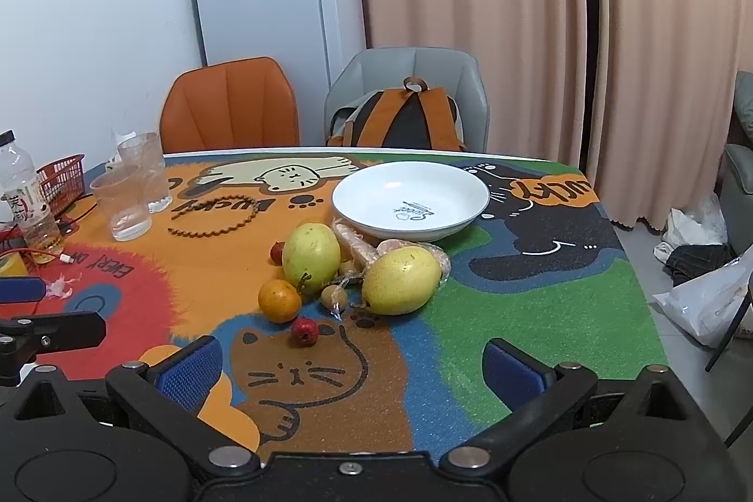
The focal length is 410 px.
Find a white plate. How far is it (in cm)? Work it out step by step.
Pixel: (415, 201)
Edge pixels: (332, 201), (488, 201)
Span in pixels = 488 − 332 = 156 px
Real span ≈ 20.1 cm
Distance = focal length × real span ÷ span in pixels = 410 × 20.1 ÷ 156 = 52.8 cm
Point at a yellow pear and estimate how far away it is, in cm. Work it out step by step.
Pixel: (400, 282)
Edge pixels: (363, 300), (437, 263)
Span in pixels = √((437 − 363)² + (300 − 263)²) = 83 px
Real span ≈ 7.7 cm
Distance = focal length × real span ÷ span in pixels = 410 × 7.7 ÷ 83 = 38.0 cm
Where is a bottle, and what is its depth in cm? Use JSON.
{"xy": [16, 171], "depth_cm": 46.5}
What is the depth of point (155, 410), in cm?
6.8
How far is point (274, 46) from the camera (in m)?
1.30
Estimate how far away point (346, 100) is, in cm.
111.8
